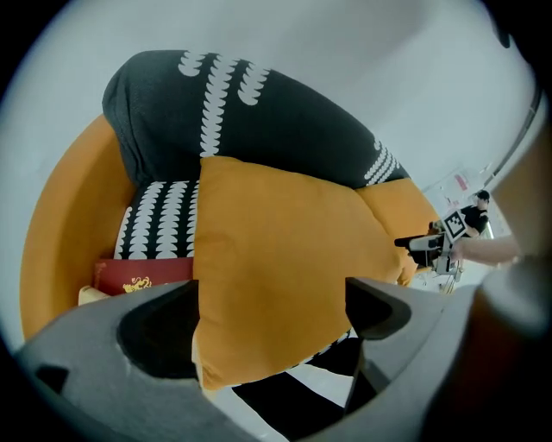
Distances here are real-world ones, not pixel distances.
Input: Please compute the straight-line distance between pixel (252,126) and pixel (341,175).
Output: 35.1 cm.
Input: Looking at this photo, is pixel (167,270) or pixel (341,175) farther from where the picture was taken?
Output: Pixel (341,175).
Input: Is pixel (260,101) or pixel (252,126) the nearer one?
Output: Pixel (260,101).
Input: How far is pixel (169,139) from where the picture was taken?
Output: 21.4 cm.
